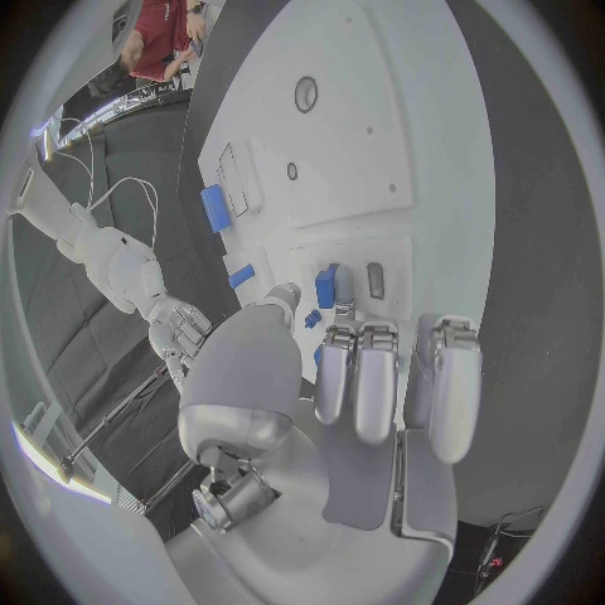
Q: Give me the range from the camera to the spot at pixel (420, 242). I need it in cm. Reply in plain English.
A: In camera coordinates, the spot at pixel (420, 242) has a depth of 9.2 cm.
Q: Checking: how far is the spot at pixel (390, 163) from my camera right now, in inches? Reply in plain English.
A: The spot at pixel (390, 163) is at a depth of 3.1 in.
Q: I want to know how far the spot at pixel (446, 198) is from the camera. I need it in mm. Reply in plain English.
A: The spot at pixel (446, 198) has a depth from the camera of 70 mm.
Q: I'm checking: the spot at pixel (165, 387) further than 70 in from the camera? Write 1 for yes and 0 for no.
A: 0
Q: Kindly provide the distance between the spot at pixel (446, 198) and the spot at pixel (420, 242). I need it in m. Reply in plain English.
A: From the spot at pixel (446, 198) to the spot at pixel (420, 242) it is 0.028 m.
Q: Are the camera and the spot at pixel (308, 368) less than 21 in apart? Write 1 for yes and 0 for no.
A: 1
